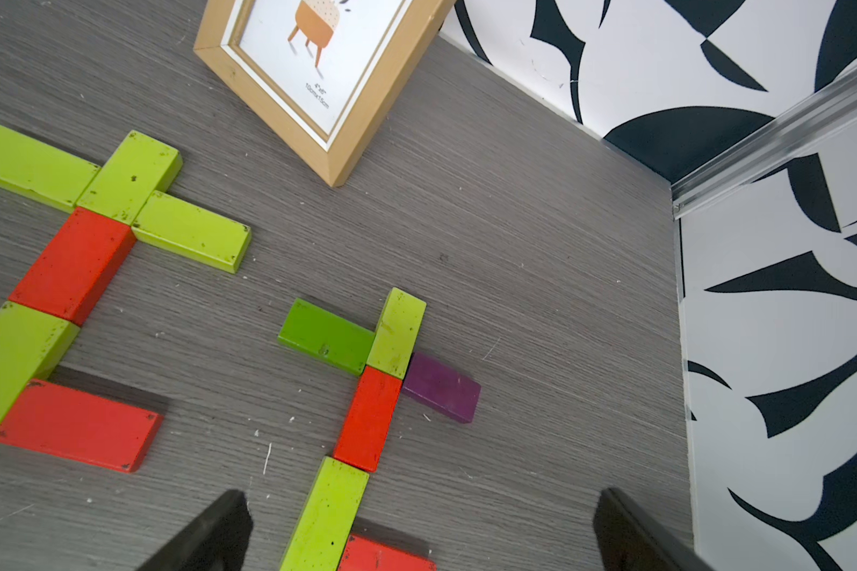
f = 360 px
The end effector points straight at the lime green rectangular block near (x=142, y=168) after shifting 186 mm left and 55 mm up.
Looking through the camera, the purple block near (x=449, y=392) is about 266 mm away.
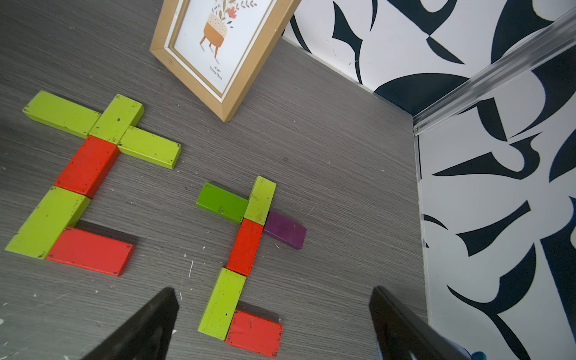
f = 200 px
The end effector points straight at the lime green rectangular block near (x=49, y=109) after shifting 253 mm left and 56 mm up.
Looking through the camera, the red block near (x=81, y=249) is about 192 mm away.
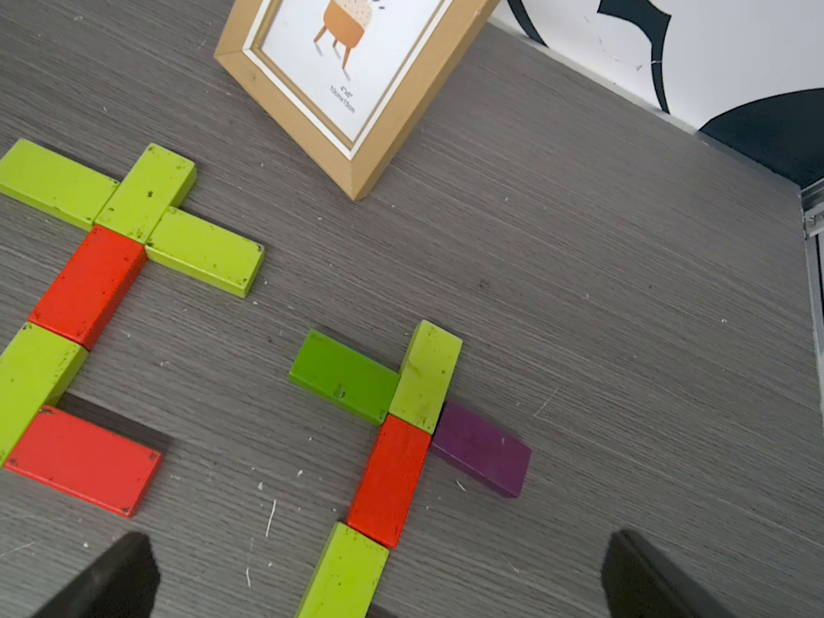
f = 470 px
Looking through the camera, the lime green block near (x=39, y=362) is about 230 mm away.
